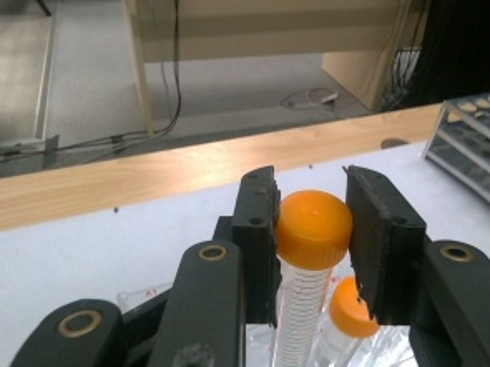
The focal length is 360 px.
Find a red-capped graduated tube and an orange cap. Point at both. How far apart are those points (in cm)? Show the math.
Red-capped graduated tube: at (314, 226), depth ≈ 9.1 cm
Orange cap: at (352, 322), depth ≈ 12.8 cm
Difference in the image plane ≈ 4.2 cm
Depth difference = 12.8 − 9.1 = 3.7 cm
Distance = √(difference in the image plane² + depth difference²) = √(4.2² + 3.7²) = 5.6 cm
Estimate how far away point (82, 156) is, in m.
1.45
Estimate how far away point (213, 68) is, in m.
2.19
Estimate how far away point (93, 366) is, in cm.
5.0
